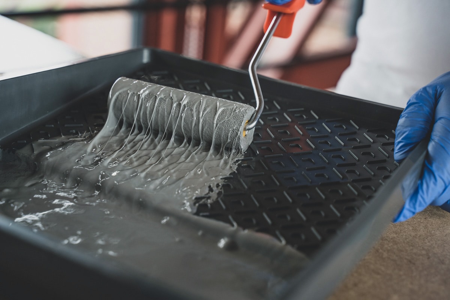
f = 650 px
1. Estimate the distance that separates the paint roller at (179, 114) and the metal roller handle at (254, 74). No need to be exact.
Around 10 centimeters.
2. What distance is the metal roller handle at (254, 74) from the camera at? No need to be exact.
The metal roller handle at (254, 74) sits about 77 centimeters away.
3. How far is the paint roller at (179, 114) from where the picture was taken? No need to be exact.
Around 74 centimeters.
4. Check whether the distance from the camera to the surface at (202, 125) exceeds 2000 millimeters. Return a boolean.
False
